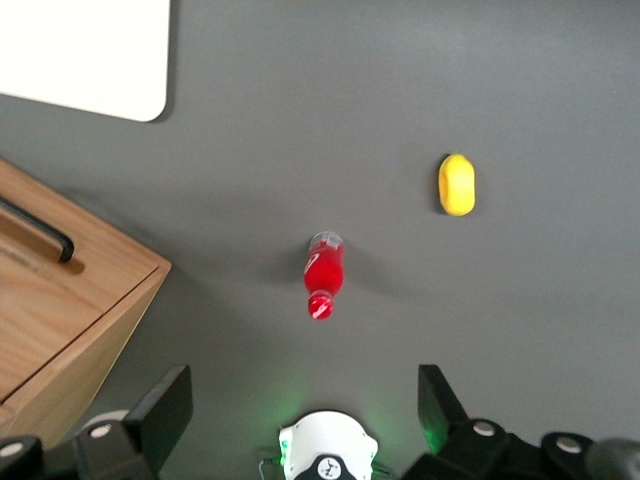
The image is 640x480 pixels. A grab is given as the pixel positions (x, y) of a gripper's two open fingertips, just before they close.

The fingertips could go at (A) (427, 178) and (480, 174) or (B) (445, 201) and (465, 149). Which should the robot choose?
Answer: A

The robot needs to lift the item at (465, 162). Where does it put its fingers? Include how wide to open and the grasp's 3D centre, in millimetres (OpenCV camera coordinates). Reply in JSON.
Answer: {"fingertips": [[424, 193], [482, 182]], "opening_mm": 82, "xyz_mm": [182, -74, 544]}

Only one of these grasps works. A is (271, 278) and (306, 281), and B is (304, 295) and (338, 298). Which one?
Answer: B

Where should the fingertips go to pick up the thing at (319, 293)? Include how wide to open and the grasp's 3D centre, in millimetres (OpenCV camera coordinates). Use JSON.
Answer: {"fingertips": [[300, 295], [342, 298]], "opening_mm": 50, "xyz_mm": [-4, 67, 458]}

